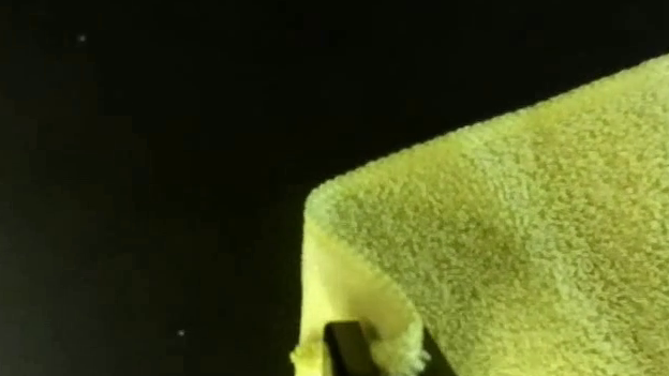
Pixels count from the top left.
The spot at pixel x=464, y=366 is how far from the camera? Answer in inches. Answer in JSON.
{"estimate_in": 8}
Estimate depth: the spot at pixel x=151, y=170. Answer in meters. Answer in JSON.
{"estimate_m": 0.19}
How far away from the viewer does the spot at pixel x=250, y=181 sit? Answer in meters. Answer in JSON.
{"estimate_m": 0.20}
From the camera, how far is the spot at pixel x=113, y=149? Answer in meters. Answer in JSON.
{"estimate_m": 0.19}
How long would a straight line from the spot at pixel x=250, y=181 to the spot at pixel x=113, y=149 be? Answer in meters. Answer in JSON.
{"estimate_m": 0.04}
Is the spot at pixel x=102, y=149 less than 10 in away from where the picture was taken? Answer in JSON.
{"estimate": true}
